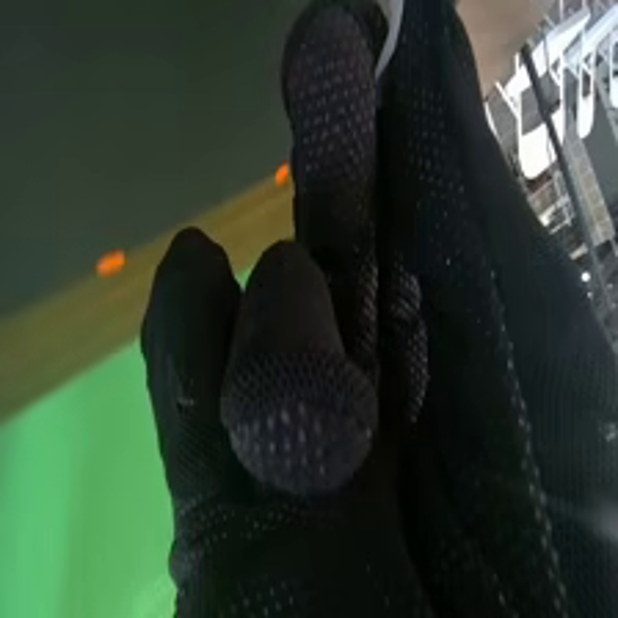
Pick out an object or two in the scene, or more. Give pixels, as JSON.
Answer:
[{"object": "pale strip", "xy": [390, 34]}]

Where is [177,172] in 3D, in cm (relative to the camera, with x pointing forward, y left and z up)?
(20.1, 8.7, 4.9)

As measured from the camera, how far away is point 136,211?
0.665 feet

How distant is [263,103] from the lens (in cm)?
20.3

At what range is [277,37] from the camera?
177 mm

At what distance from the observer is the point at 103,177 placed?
0.571ft

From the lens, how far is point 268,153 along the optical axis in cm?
23.6

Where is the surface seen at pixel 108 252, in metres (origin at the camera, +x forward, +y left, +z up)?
(0.214, 0.140, 0.021)

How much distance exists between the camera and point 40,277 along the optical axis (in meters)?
0.197

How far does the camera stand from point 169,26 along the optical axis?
142 mm

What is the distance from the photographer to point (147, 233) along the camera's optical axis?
22.1cm

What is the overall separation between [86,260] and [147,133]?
8.0cm
